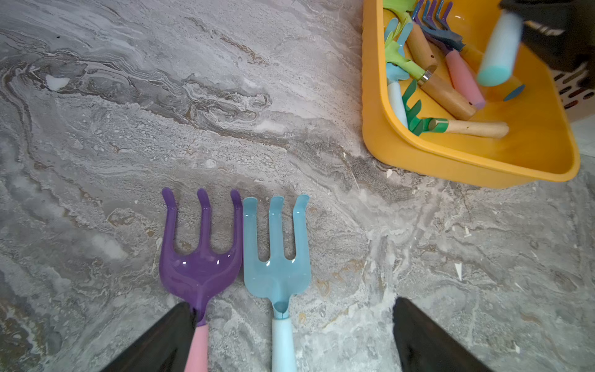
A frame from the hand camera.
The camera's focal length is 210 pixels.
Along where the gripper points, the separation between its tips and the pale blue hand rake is 7.6 centimetres.
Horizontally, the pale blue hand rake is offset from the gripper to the left.
